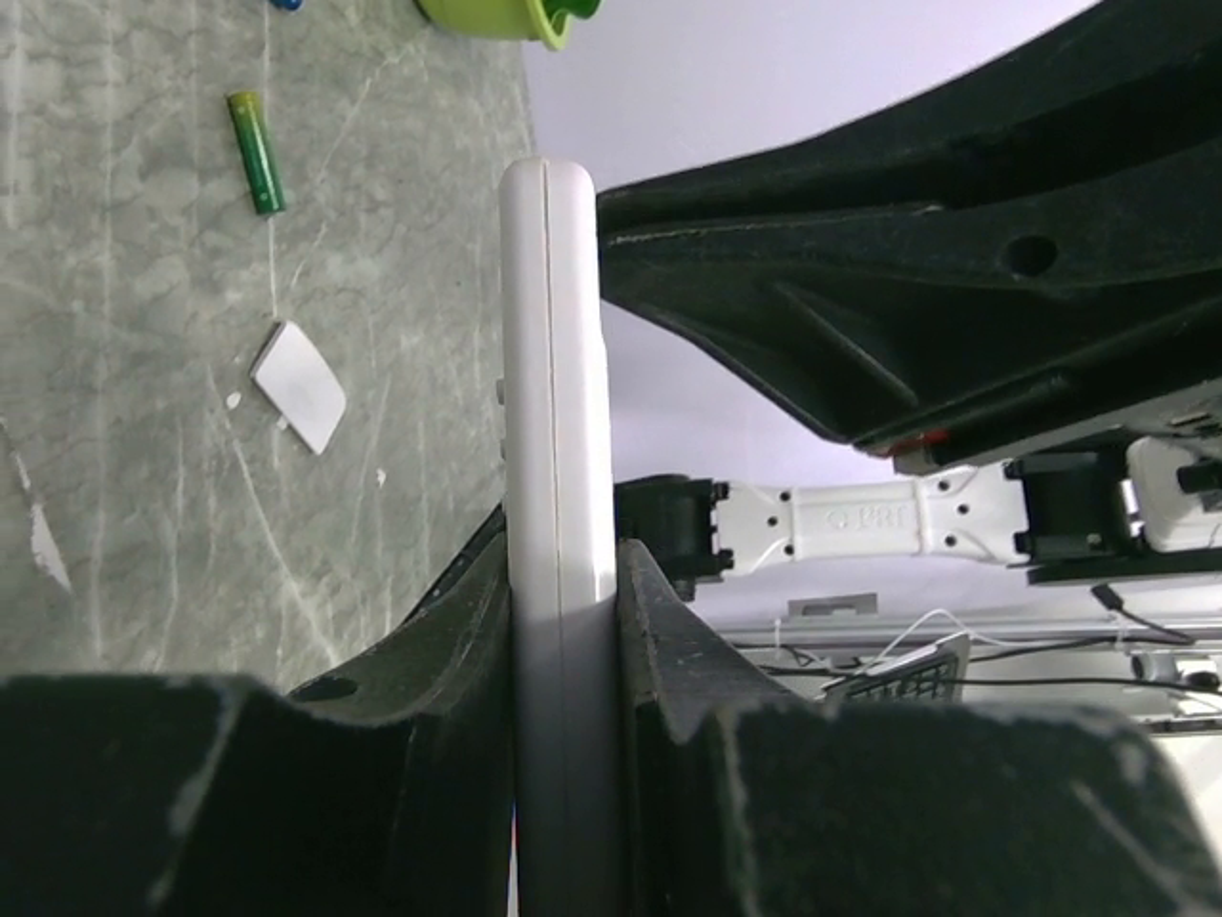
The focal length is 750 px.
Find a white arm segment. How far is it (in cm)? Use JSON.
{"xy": [965, 514], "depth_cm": 47.4}
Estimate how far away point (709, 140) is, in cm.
72.1
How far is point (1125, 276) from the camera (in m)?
0.116
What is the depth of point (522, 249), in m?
0.118
